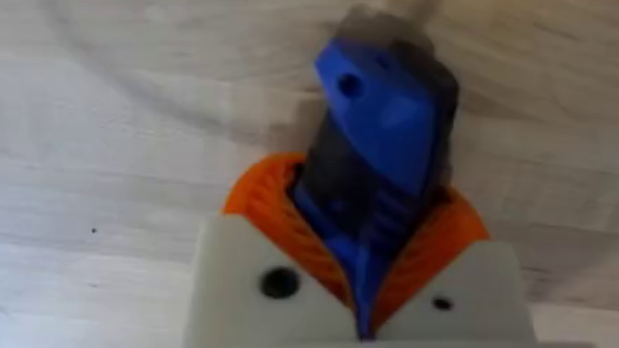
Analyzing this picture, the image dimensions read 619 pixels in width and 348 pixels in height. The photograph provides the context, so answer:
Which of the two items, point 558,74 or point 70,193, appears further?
point 70,193

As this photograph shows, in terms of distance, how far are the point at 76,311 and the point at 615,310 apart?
0.25 metres

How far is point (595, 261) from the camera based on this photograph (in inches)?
8.53

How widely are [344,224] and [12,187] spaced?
138mm

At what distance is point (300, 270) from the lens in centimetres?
15.2

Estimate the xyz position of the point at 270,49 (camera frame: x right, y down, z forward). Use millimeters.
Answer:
(-13, -42, 174)

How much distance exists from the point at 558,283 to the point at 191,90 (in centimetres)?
17.5

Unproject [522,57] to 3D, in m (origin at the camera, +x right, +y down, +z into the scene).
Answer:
(0.071, -0.039, 0.167)

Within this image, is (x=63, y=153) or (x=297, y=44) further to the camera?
(x=63, y=153)

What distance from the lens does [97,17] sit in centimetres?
17.4

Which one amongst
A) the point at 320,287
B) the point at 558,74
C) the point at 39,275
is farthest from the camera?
the point at 39,275

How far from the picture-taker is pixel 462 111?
0.18 meters

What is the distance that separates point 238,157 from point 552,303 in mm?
156

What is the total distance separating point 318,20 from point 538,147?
0.305 ft

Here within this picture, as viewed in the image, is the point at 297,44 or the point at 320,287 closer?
the point at 320,287

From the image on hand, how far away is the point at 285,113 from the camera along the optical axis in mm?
188

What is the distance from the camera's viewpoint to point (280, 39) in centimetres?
17.2

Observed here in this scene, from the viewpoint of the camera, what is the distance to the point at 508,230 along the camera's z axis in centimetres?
21.1

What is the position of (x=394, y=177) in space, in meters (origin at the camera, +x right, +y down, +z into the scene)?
(0.027, 0.001, 0.166)

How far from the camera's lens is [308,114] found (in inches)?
7.38

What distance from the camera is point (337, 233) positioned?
0.17m

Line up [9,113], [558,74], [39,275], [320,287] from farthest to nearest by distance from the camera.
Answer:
[39,275] > [9,113] > [558,74] > [320,287]

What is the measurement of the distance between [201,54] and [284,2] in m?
0.03
